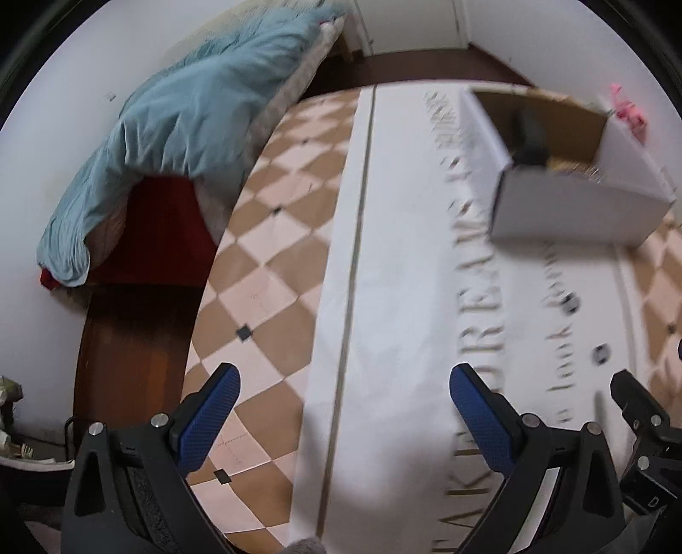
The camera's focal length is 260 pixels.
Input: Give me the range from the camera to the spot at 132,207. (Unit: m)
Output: 0.356
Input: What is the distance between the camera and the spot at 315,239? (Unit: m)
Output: 0.213
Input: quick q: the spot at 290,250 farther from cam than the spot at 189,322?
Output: No.
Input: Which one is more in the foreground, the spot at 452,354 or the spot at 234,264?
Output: spot at 452,354
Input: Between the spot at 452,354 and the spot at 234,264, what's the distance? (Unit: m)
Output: 0.198
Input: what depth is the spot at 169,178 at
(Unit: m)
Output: 0.313
